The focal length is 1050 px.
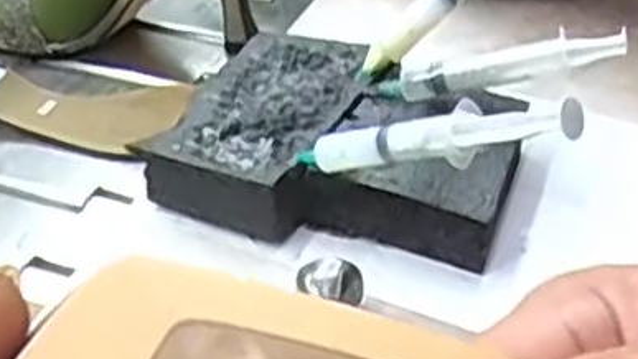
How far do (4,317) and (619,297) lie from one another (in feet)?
0.370

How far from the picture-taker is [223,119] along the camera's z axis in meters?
0.514

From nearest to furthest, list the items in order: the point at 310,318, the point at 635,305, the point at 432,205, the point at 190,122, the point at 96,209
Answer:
the point at 310,318 < the point at 635,305 < the point at 432,205 < the point at 190,122 < the point at 96,209

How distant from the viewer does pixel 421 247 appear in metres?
0.472

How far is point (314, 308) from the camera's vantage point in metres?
0.164

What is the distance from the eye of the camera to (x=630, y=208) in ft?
1.823

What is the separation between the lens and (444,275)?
47.0cm

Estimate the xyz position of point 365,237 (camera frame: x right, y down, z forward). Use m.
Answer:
(0.021, 0.027, 0.484)

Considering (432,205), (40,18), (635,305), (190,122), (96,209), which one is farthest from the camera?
(40,18)

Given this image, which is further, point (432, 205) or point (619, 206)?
point (619, 206)

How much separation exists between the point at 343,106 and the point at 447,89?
51 mm

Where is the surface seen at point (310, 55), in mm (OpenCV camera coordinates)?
(-4, -66, 558)

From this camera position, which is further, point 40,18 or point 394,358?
point 40,18

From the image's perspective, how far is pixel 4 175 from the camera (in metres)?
0.634

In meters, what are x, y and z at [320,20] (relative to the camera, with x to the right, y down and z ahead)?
(0.001, -0.104, 0.687)

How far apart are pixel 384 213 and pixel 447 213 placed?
3.0 centimetres

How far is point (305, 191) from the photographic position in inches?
19.08

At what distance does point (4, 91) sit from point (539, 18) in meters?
0.350

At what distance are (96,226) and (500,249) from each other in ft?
0.764

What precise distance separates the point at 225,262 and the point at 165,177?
0.051 m

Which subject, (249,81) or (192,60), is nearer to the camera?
(249,81)

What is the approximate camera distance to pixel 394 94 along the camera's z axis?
20.35 inches

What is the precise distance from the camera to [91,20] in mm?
728
